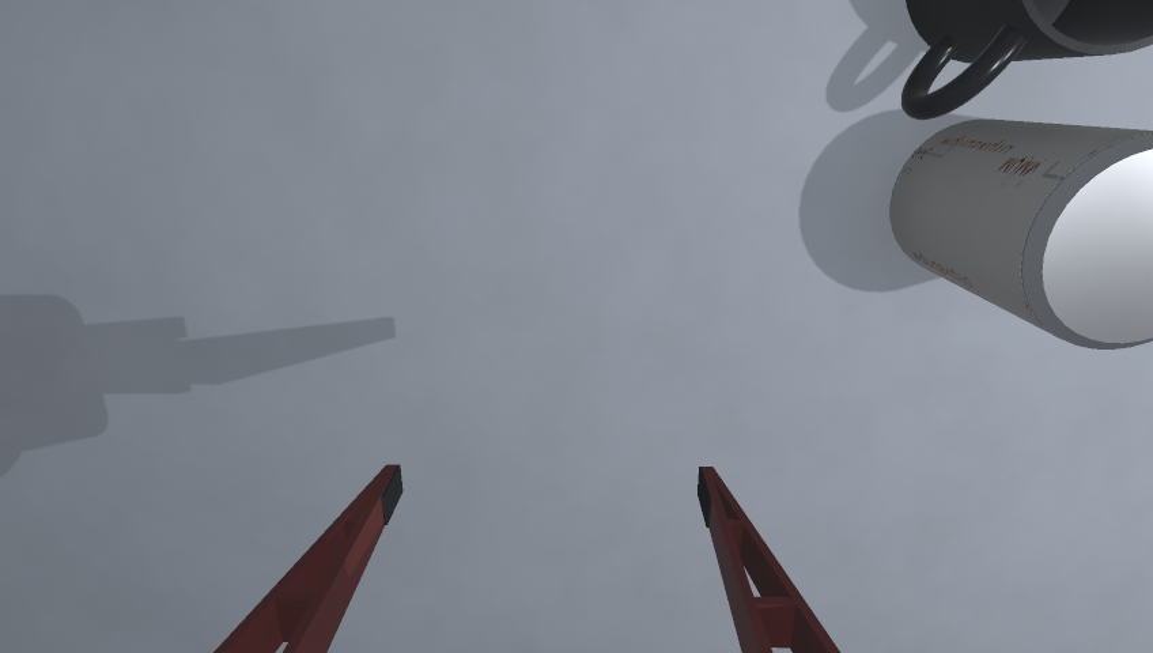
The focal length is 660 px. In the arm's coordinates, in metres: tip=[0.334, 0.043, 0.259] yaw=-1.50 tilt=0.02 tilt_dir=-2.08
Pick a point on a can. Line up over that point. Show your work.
Can: at (1038, 223)
Spot straight below the gripper: (565, 283)
Error right in the picture ≈ 0.158 m
Error up in the picture ≈ 0.052 m
Picture right, in the arm's axes = (cos(yaw), sin(yaw)) = (cos(-1.50), sin(-1.50)) = (0.071, -0.997)
Picture up, in the arm's axes = (-sin(yaw), cos(yaw)) = (0.997, 0.071)
Move = error right · picture right + error up · picture up = 0.158 · (0.071, -0.997) + 0.052 · (0.997, 0.071) = (0.063, -0.154) m
Target = tip + move = (0.334, 0.043) + (0.063, -0.154) = (0.397, -0.111) m
Distance to move = √(0.063² + (-0.154)²) = 0.166 m
Lined up before the move (within 0.02 m)? 0.166 ≥ 0.02, so no
